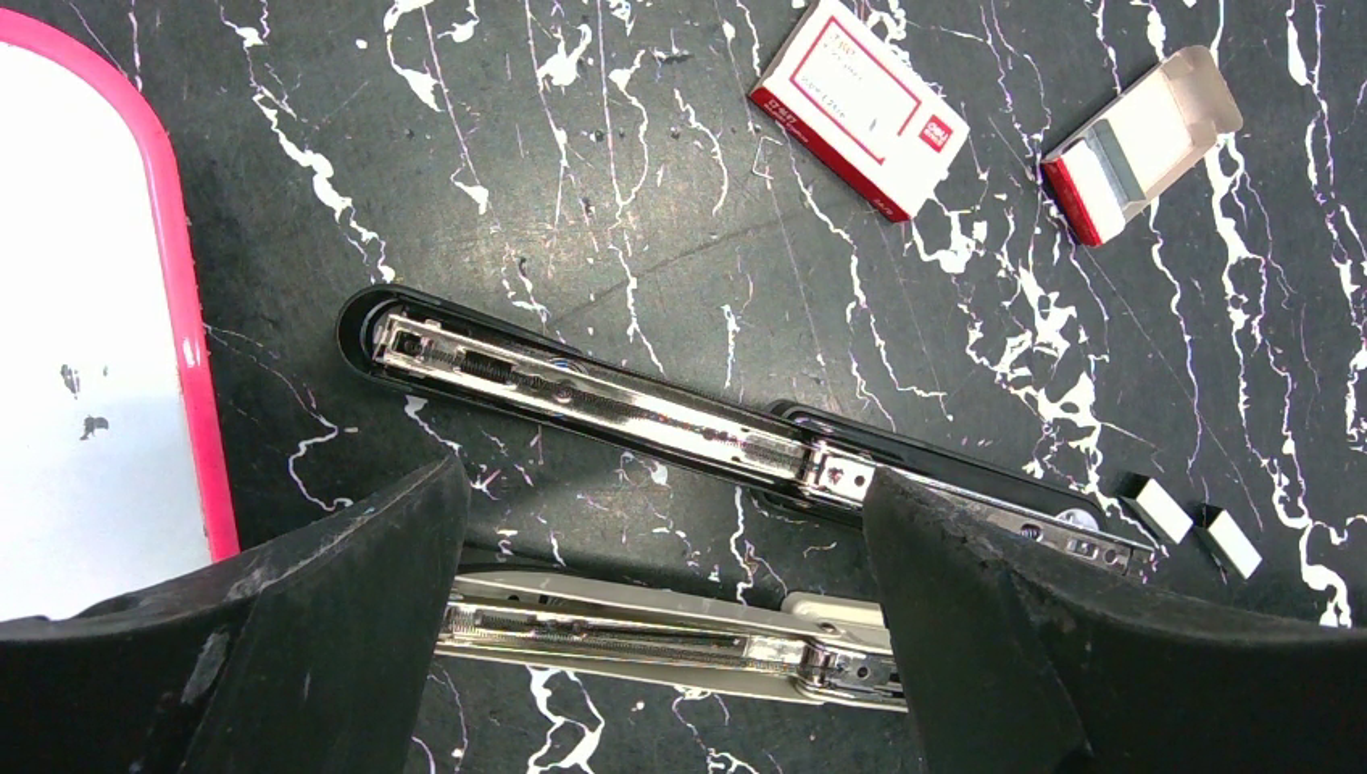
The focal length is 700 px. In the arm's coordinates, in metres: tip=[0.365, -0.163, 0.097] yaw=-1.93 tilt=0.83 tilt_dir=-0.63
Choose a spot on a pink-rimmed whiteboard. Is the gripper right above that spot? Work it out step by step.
Pink-rimmed whiteboard: at (116, 503)
Going straight down, the gripper lands at: (609, 439)
Error right in the image ≈ -0.109 m
Error up in the image ≈ -0.005 m
Image right, in the arm's axes = (cos(yaw), sin(yaw)) = (cos(-1.93), sin(-1.93)) = (-0.352, -0.936)
Image up, in the arm's axes = (-sin(yaw), cos(yaw)) = (0.936, -0.352)
Move = error right · image right + error up · image up = -0.109 · (-0.352, -0.936) + (-0.005) · (0.936, -0.352) = (0.034, 0.104) m
New position = tip + move = (0.365, -0.163) + (0.034, 0.104) = (0.399, -0.059) m
Length of the move = √(0.034² + 0.104²) = 0.109 m
Lined up (within 0.02 m)? 0.109 ≥ 0.02, so no
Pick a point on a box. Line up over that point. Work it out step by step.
Box: at (847, 97)
Going straight down, the gripper lands at: (609, 439)
Error right in the image ≈ 0.080 m
Error up in the image ≈ 0.107 m
Image right, in the arm's axes = (cos(yaw), sin(yaw)) = (cos(-1.93), sin(-1.93)) = (-0.352, -0.936)
Image up, in the arm's axes = (-sin(yaw), cos(yaw)) = (0.936, -0.352)
Move = error right · image right + error up · image up = 0.080 · (-0.352, -0.936) + 0.107 · (0.936, -0.352) = (0.072, -0.113) m
New position = tip + move = (0.365, -0.163) + (0.072, -0.113) = (0.437, -0.276) m
Length of the move = √(0.072² + (-0.113)²) = 0.134 m
Lined up before moving (within 0.02 m)? 0.134 ≥ 0.02, so no
